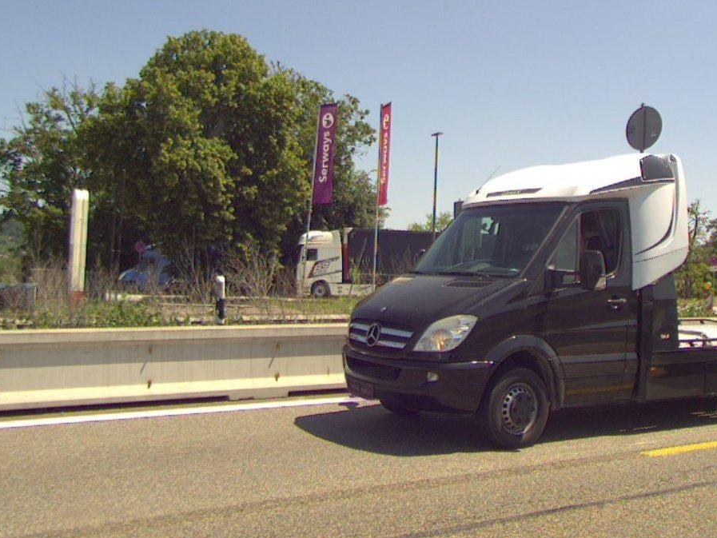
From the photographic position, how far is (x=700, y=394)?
31.6ft

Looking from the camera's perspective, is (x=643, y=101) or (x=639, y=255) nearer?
(x=639, y=255)

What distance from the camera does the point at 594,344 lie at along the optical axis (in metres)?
7.33

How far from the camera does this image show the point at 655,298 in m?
7.80

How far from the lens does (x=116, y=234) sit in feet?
164

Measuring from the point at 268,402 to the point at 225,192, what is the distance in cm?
2288

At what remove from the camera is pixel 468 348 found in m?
6.88

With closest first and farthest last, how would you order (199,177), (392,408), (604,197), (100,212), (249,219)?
(604,197) → (392,408) → (199,177) → (249,219) → (100,212)

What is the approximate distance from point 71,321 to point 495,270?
4997mm

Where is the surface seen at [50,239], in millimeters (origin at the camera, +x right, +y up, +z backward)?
(-18754, 1743, -48010)

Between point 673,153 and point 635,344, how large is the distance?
2073mm

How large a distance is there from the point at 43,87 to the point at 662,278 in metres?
47.3

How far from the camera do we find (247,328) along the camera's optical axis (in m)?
9.03

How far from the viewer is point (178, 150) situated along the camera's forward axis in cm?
2869

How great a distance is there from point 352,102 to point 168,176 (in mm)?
24426

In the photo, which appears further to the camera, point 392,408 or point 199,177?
point 199,177

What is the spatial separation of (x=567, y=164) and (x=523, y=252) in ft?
3.77

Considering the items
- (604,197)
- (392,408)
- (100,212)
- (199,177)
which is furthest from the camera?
(100,212)

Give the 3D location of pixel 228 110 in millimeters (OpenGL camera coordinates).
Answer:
(-5157, 6033, -31245)

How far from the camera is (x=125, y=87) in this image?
31.7 metres

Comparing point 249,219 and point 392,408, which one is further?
point 249,219

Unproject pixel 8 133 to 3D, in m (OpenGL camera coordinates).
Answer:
(-23.33, 8.69, -52.51)

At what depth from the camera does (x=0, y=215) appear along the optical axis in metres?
51.5
